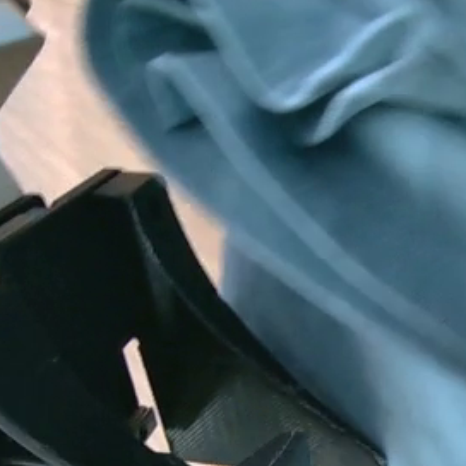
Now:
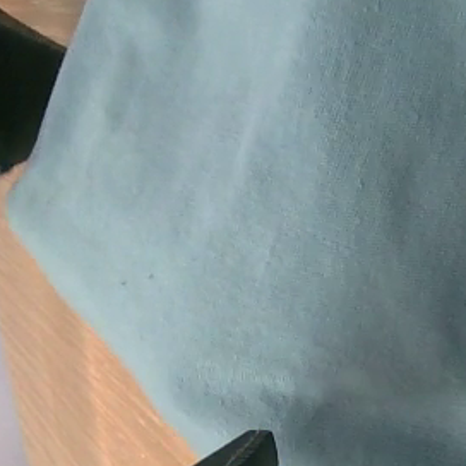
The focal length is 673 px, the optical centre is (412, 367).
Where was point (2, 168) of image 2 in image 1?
moved
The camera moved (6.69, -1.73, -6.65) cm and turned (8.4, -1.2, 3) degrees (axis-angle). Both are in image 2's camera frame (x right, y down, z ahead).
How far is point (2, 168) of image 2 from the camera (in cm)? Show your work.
In image 1: it moved, so can't triangulate
Estimated depth ≈ 20.3 cm
